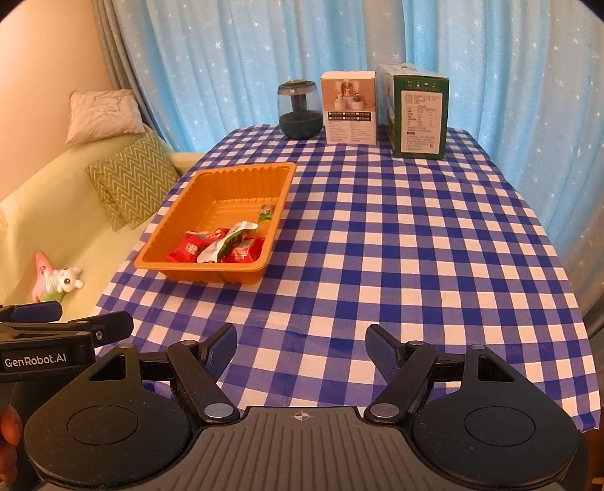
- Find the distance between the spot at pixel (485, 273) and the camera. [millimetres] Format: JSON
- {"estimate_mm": 355}
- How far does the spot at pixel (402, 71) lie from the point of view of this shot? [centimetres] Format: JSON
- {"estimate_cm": 50.7}
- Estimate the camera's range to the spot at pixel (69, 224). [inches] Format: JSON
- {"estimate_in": 39.9}
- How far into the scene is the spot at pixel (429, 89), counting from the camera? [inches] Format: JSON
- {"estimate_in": 18.7}
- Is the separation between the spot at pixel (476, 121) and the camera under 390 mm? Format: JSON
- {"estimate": false}
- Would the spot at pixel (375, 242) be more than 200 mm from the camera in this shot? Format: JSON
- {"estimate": true}
